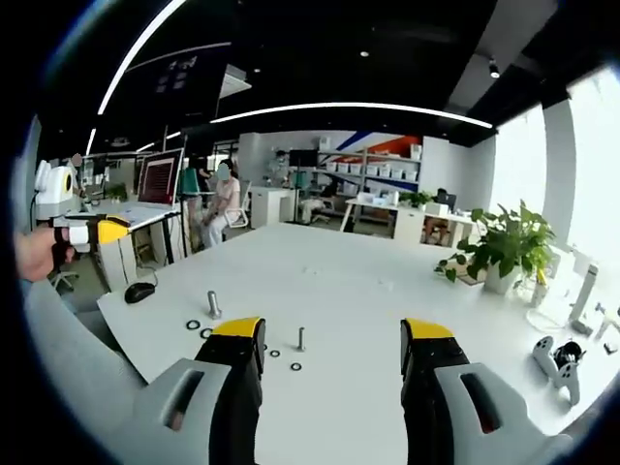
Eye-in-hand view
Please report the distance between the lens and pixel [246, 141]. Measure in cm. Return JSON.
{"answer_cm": 611}

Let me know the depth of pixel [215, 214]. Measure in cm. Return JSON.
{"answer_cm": 220}

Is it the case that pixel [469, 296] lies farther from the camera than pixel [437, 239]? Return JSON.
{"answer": false}

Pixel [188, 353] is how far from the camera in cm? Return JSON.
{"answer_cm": 27}

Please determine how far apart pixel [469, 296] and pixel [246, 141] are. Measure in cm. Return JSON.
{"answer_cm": 719}

